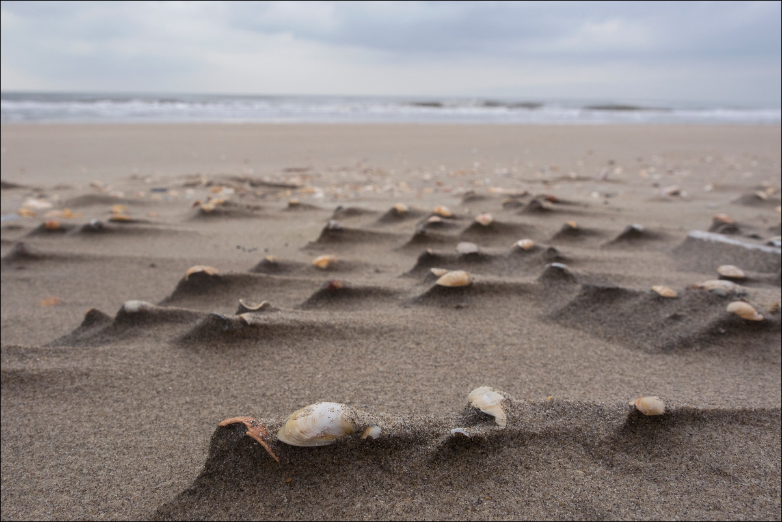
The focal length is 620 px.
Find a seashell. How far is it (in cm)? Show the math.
Location: (317, 425)
Edges: (277, 434), (349, 420)
Span in the image = √((349 − 277)² + (434 − 420)²) = 73 px
Real span ≈ 3.5 cm
Distance from the camera = focal length × real span / span in the image = 620 × 3.5 / 73 = 29.7 cm
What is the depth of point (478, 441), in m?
0.31
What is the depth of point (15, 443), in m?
0.35
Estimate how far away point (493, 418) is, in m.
0.32
